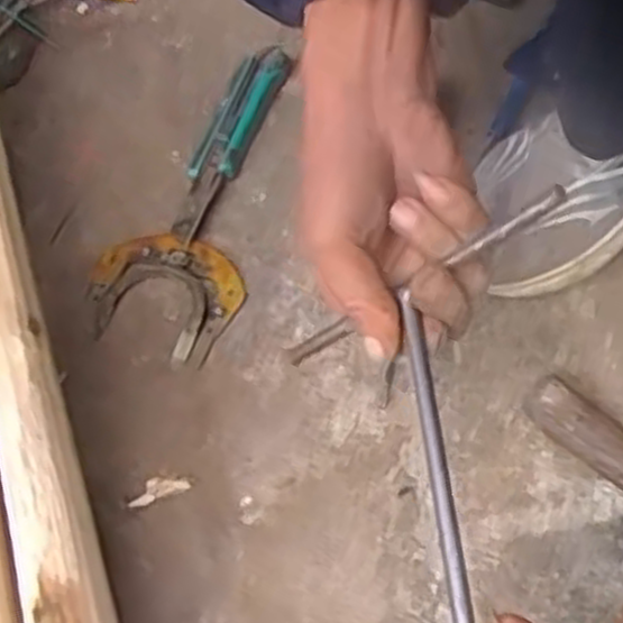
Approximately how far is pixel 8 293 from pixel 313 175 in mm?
210

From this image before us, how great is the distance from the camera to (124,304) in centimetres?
61.8

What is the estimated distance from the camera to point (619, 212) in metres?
0.56

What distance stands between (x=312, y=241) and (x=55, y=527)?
0.20 m

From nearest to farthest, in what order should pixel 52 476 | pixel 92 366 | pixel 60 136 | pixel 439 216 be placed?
1. pixel 439 216
2. pixel 52 476
3. pixel 92 366
4. pixel 60 136

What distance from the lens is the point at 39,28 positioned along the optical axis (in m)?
0.77

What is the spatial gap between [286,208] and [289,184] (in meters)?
0.02

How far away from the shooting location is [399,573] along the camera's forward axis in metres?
0.51

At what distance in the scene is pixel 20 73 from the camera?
0.75 m

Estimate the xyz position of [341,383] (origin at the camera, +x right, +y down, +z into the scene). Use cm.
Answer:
(2.1, 4.4, 57.1)

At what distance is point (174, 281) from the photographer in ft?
2.04

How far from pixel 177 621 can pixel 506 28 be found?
1.657 feet

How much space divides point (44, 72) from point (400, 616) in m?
0.51

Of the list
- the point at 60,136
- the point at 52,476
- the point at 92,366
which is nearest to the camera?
the point at 52,476

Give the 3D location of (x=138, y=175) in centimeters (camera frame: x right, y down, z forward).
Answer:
(-12.8, -10.3, 68.1)

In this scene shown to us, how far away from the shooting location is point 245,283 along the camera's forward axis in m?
0.61

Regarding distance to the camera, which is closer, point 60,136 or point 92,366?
point 92,366

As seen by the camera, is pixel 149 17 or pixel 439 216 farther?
pixel 149 17

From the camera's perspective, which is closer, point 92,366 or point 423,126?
point 423,126

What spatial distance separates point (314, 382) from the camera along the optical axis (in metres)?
0.57

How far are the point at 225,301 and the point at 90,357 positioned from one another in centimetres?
9.4

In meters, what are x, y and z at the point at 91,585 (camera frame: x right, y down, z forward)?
(-0.107, 0.134, 0.464)

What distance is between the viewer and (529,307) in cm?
57.6
